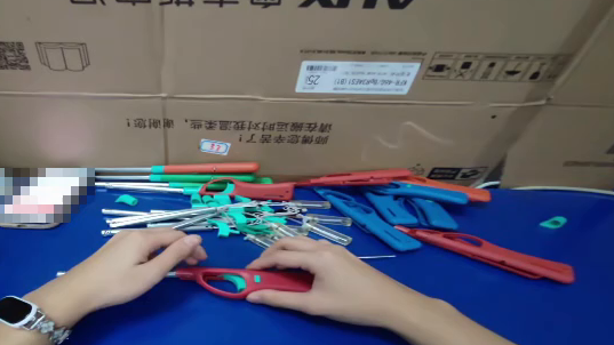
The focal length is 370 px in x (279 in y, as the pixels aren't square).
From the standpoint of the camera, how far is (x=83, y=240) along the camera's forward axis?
0.36 m

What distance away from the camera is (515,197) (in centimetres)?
68.2

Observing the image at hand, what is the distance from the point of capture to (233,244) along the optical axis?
41.4 cm

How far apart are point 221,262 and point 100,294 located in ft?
0.56

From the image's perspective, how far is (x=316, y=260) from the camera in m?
0.32

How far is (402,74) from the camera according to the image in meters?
0.53

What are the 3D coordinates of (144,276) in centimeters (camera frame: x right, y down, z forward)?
(-12.6, 10.8, 25.7)

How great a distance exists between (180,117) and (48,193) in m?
0.23

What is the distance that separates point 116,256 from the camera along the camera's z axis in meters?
0.25

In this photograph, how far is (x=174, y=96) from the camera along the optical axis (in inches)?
18.71

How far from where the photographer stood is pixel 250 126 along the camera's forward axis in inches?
20.81

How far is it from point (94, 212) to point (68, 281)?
0.688 ft

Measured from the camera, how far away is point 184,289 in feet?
1.02

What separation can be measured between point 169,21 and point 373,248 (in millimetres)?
414

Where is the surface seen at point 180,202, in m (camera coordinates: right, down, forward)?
(-0.171, 0.052, 0.473)

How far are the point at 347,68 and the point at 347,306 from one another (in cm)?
36.9

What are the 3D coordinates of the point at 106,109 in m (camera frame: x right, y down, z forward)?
(-0.266, -0.116, 0.458)
